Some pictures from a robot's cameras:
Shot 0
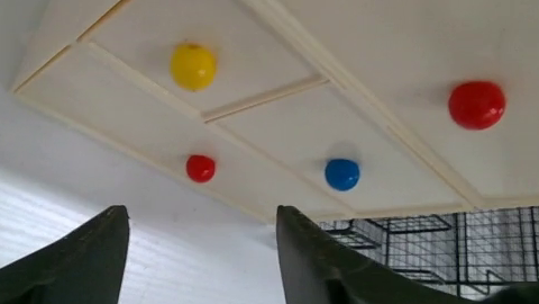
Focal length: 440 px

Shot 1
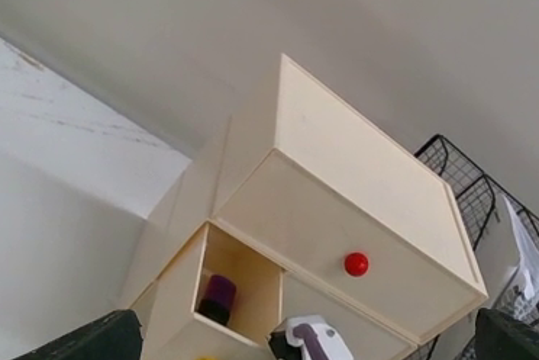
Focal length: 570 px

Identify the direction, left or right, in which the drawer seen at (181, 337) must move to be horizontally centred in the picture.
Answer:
right
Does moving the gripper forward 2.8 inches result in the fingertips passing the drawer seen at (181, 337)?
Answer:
no
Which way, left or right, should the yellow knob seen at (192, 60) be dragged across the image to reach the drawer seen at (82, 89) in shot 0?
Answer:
left
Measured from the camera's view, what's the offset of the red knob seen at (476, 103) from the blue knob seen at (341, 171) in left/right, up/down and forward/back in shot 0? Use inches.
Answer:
right: 1.1 inches / up: 1.0 inches / back: 3.1 inches
